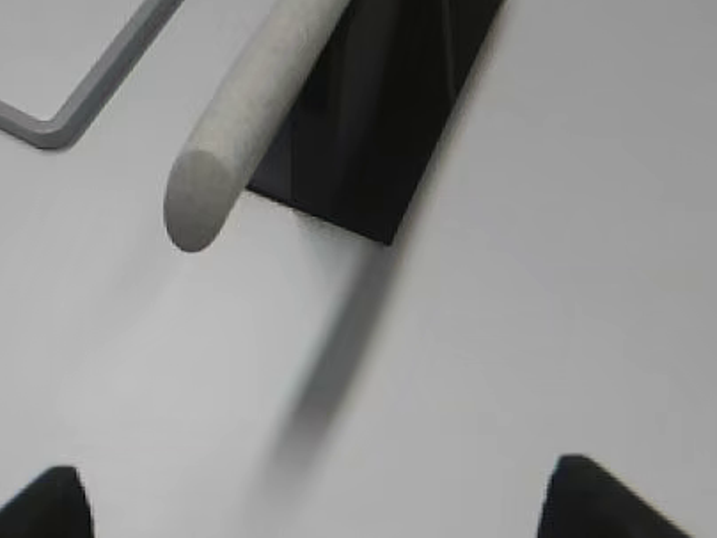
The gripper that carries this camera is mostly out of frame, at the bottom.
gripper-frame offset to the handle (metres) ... left: 0.019, up: 0.032, forward: 0.135
